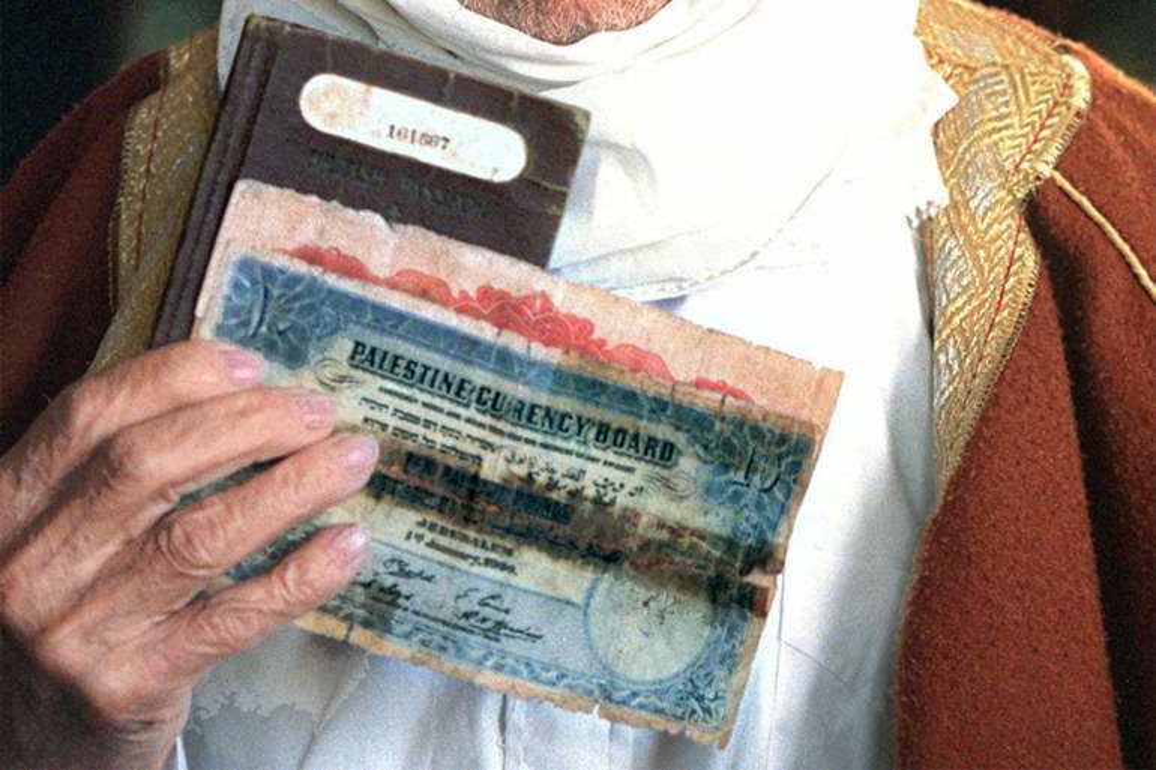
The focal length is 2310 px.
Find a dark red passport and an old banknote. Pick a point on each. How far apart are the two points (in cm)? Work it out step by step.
Dark red passport: at (362, 167), depth ~ 69.9 cm
Old banknote: at (532, 461), depth ~ 69.6 cm
Offset across the image ~ 10.3 cm
Depth offset = 69.9 - 69.6 = 0.3 cm
Distance = sqrt(offset across the image**2 + depth offset**2) = sqrt(10.3**2 + 0.3**2) = 10.3 cm
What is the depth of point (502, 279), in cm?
69.6
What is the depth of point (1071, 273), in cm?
80.2
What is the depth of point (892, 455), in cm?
78.6
